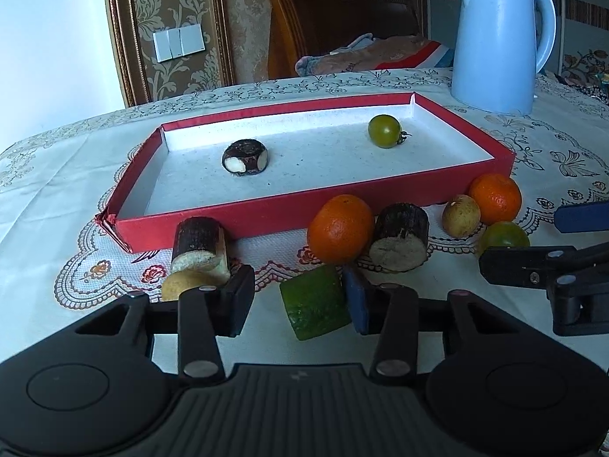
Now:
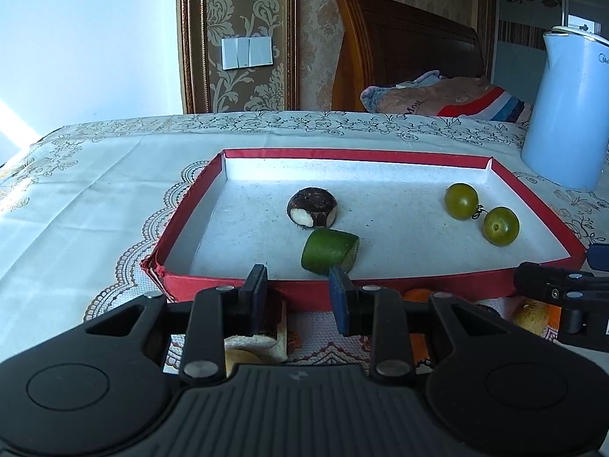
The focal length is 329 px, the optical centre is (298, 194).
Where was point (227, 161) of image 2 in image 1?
[166, 134]
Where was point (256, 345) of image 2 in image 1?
[200, 265]
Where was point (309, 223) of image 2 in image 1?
[242, 169]
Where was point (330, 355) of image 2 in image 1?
[271, 271]
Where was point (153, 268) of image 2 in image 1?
[106, 219]
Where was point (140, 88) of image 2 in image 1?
[82, 93]
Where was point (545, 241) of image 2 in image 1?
[474, 155]
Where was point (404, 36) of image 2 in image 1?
[332, 4]
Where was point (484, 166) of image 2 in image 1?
[408, 101]
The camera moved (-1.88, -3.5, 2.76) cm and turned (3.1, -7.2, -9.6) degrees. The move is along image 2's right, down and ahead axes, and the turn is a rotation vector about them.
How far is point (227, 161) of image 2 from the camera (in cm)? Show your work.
In image 1: (166, 134)
Lens distortion: too large to triangulate
Depth ≈ 34.3 cm
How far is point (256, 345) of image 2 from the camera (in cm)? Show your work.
In image 1: (200, 265)
Lens distortion: too large to triangulate
Depth ≈ 14.7 cm
